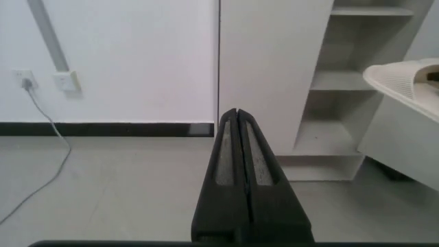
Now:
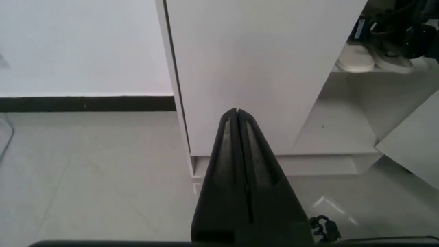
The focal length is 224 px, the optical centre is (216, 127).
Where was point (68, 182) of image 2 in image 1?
[119, 185]
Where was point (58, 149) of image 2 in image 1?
[110, 162]
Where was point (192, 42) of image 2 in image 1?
[235, 68]
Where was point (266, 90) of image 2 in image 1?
[276, 99]
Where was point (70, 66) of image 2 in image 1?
[129, 98]
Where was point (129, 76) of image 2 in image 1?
[171, 107]
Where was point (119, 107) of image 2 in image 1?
[158, 132]
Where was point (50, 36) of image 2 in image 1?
[123, 77]
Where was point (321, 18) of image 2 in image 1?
[304, 55]
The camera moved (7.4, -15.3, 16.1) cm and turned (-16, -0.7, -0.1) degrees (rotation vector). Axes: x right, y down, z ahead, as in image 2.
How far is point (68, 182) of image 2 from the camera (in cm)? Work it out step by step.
In image 1: (119, 185)
Lens distortion: small
Without the rotation = (119, 185) rotated by (16, 0.7, 0.1) degrees = (125, 121)
Parallax in y = 121 - 182 = -61 px
Pixels from centre = 121 - 127 = -6 px
Depth = (focal length · move down - pixels from centre · move ahead) / parallax = (224 · (-15.3) - (-6) · 16.1) / (-61) = (-3427.2 - (-96.6)) / (-61) = -3330.6 / (-61) = 54.6 cm
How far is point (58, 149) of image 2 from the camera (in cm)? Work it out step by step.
In image 1: (110, 162)
Lens distortion: small
Without the rotation = (110, 162) rotated by (16, 0.7, 0.1) degrees = (114, 99)
Parallax in x = 114 - 58 = 56 px
Pixels from centre = 114 - 216 = -102 px
Depth = (focal length · move right - pixels from centre · move ahead) / parallax = (224 · 7.4 - (-102) · 16.1) / 56 = (1657.6 - (-1642.2)) / 56 = 3299.8 / 56 = 58.9 cm
